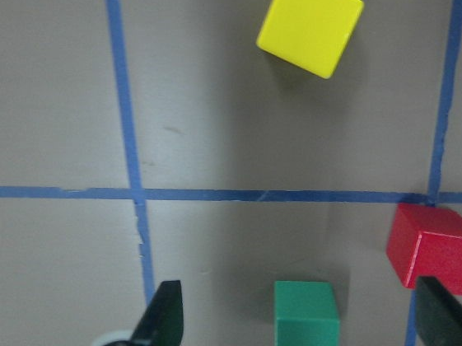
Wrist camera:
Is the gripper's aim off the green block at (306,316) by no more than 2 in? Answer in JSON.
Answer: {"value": false}
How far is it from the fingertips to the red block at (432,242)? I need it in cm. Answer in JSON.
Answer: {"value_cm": 15.5}
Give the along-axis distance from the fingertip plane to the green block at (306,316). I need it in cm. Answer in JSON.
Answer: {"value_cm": 12.6}
